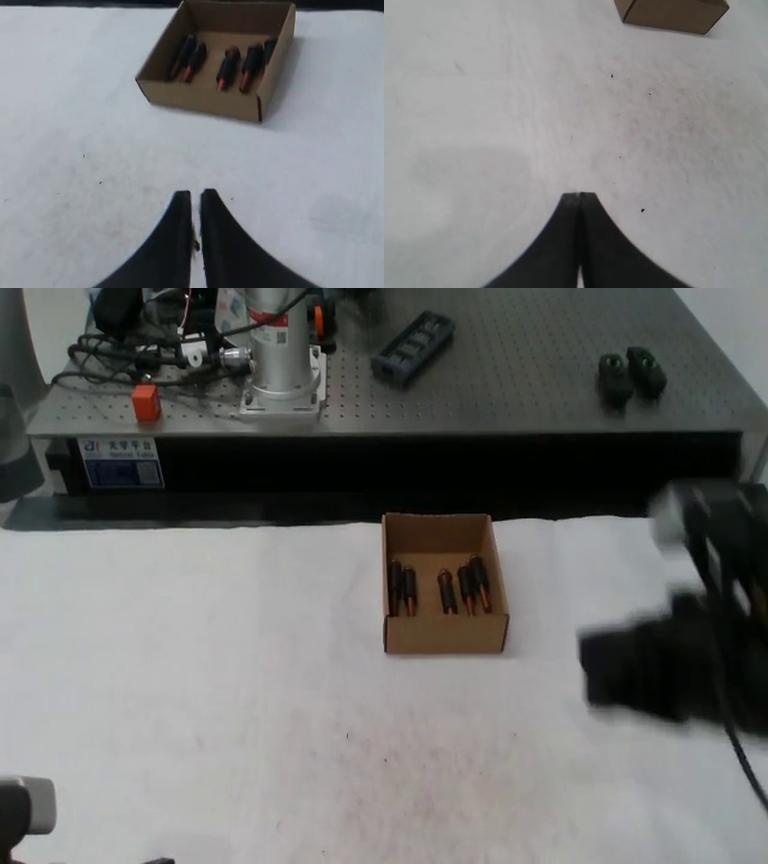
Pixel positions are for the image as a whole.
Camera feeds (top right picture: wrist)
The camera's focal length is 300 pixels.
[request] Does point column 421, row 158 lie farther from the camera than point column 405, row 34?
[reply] No
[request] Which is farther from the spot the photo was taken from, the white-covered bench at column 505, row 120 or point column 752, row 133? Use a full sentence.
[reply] Of the white-covered bench at column 505, row 120 and point column 752, row 133, the one sitting further away is point column 752, row 133.
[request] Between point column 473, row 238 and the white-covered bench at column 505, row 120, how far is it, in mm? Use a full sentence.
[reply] The distance separating the white-covered bench at column 505, row 120 and point column 473, row 238 is roughly 100mm.
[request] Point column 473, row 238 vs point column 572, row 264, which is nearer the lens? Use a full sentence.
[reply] Of point column 473, row 238 and point column 572, row 264, the lower depth value goes to point column 572, row 264.
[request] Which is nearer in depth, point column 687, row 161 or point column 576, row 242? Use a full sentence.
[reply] Between point column 576, row 242 and point column 687, row 161, the nearer to the camera turns out to be point column 576, row 242.
